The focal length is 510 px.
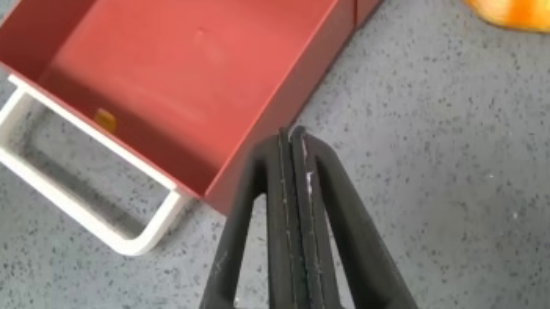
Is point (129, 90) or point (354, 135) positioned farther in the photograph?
point (129, 90)

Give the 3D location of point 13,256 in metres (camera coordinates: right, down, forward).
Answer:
(-0.184, 0.071, 0.345)

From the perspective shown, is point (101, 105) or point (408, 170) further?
point (101, 105)

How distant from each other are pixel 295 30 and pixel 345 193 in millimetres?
280

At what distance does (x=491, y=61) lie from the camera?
1.133ft

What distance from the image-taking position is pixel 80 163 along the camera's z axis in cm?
36.2

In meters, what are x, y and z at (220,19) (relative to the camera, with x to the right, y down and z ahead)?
(-0.041, -0.100, 0.379)

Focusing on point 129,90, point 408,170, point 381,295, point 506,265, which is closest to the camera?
point 381,295

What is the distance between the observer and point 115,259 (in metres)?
0.334

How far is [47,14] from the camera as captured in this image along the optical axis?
0.366 metres

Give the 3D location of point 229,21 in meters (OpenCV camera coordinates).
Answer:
(-0.034, -0.098, 0.377)

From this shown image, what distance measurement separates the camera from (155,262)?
1.082ft

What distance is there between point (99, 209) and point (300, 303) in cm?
29.9

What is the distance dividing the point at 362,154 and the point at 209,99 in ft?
0.374

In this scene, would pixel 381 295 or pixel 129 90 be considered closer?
pixel 381 295

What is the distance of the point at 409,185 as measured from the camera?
12.79 inches

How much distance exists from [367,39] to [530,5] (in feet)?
0.333

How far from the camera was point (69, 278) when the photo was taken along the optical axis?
334 mm

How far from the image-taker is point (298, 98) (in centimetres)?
33.0

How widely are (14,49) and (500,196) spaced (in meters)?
0.340

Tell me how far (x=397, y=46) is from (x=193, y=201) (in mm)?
176

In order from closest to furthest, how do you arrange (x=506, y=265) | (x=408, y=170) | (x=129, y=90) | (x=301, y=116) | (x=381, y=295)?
(x=381, y=295)
(x=506, y=265)
(x=408, y=170)
(x=301, y=116)
(x=129, y=90)

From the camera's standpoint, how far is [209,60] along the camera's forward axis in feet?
1.219
